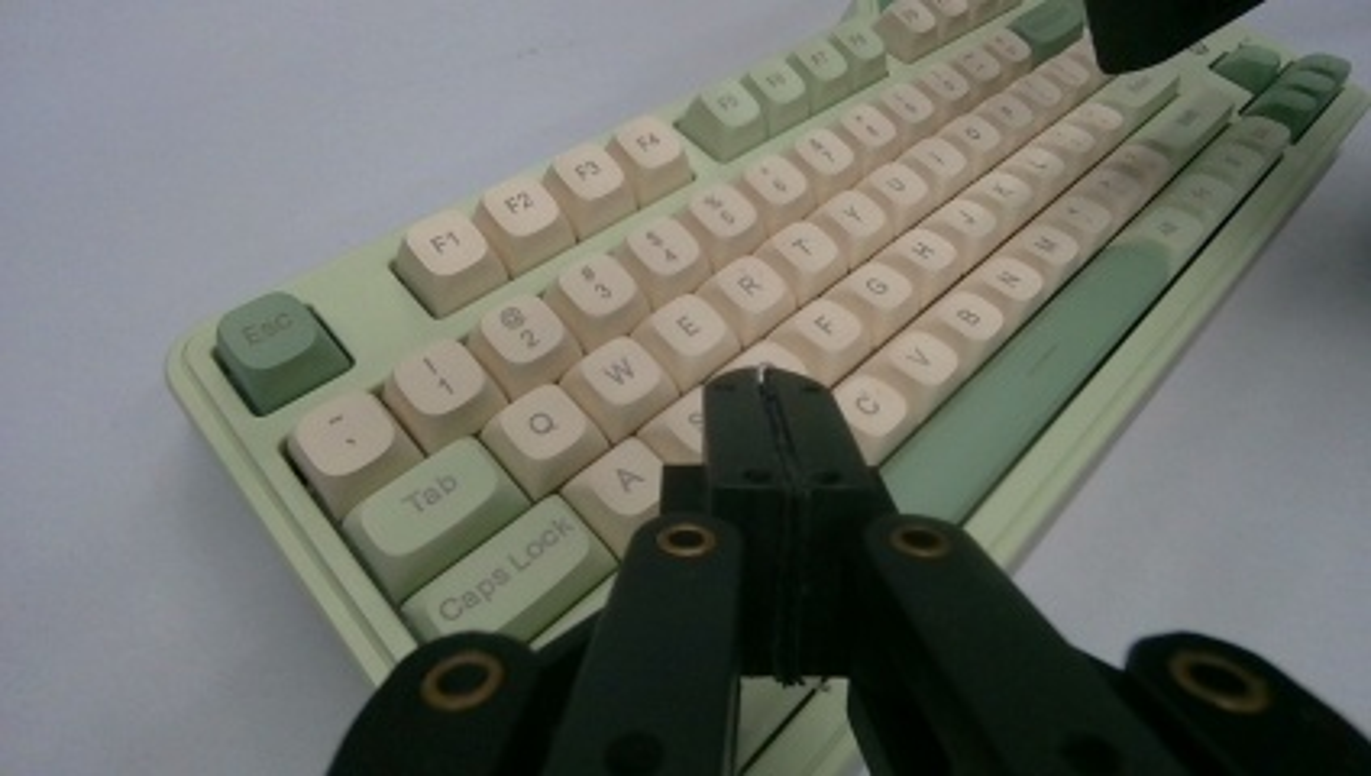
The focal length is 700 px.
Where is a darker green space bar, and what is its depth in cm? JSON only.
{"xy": [955, 460], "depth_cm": 13.8}
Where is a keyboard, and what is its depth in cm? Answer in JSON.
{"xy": [936, 218], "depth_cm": 17.7}
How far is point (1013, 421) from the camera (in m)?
0.144
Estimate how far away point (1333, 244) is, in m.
0.231
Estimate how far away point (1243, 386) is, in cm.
19.1
